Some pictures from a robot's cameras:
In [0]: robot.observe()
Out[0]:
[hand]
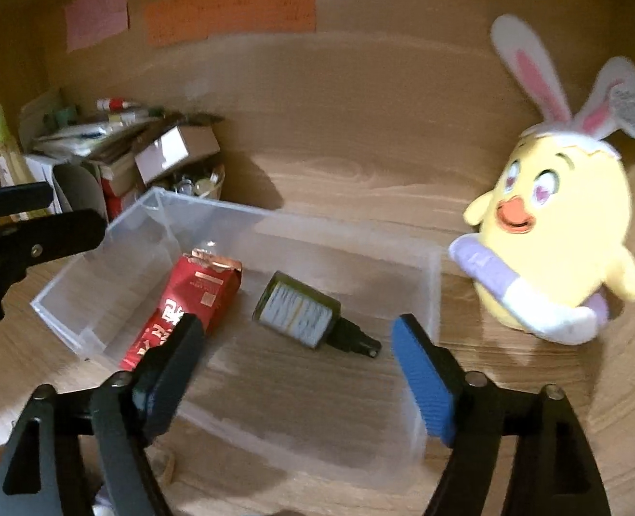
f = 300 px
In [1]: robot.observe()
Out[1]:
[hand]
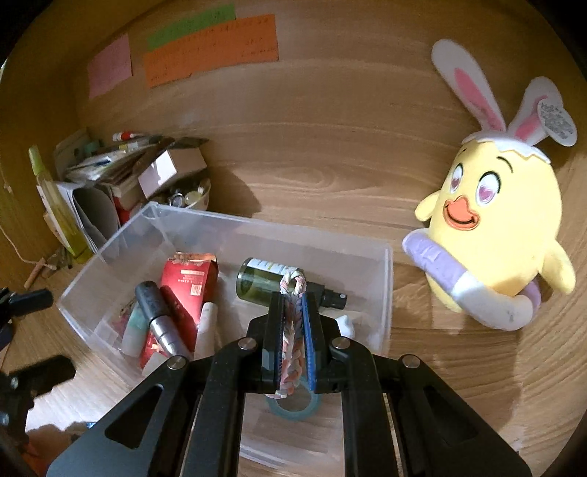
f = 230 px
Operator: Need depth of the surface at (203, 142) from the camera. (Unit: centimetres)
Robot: It's 28.1 centimetres away.
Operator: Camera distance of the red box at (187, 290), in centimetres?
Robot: The depth is 19.9 centimetres.
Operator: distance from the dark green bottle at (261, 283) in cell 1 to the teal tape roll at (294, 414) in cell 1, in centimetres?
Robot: 10.9 centimetres or so.
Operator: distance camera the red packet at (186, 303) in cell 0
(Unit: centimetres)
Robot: 22.3 centimetres from the camera.
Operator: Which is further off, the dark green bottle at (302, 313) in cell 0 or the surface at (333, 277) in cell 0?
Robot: The surface at (333, 277) in cell 0, by depth.
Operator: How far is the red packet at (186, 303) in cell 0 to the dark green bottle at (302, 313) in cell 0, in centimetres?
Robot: Just about 9.7 centimetres.
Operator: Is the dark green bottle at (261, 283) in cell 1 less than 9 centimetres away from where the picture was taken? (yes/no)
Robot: no
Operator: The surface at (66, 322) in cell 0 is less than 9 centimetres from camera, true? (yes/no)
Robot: no
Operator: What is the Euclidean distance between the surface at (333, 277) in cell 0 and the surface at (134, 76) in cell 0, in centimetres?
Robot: Best guess: 35.2 centimetres.
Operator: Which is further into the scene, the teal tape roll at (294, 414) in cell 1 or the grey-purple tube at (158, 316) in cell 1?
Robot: the grey-purple tube
